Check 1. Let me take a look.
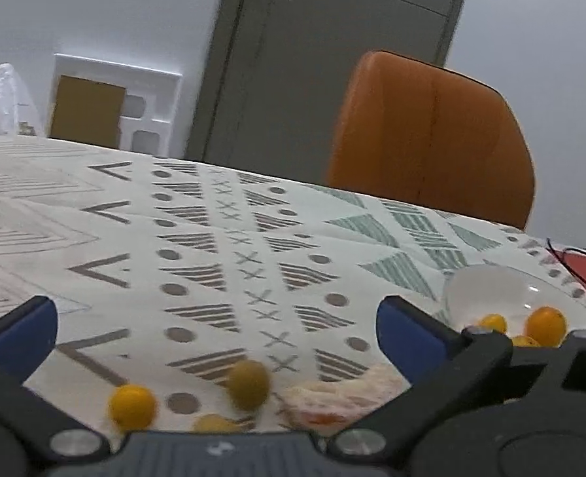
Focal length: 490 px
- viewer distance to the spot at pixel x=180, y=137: 1.72 metres
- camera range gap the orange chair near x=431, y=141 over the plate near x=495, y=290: 0.46 metres
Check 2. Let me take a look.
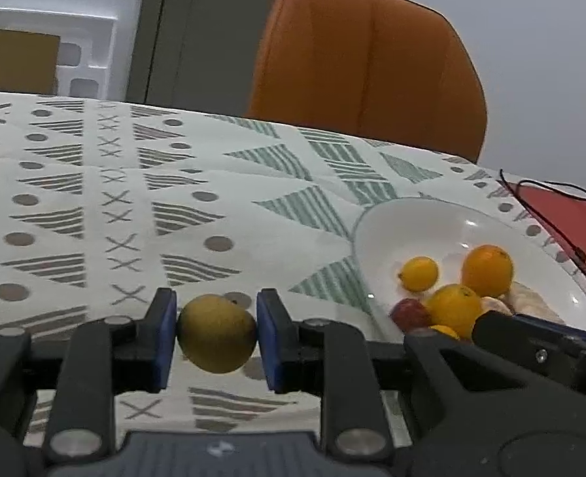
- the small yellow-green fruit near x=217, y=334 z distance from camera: 0.13 metres
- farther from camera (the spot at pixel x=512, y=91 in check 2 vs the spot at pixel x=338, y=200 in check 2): The spot at pixel x=512, y=91 in check 2
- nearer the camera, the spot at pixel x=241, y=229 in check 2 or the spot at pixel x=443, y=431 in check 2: The spot at pixel x=443, y=431 in check 2
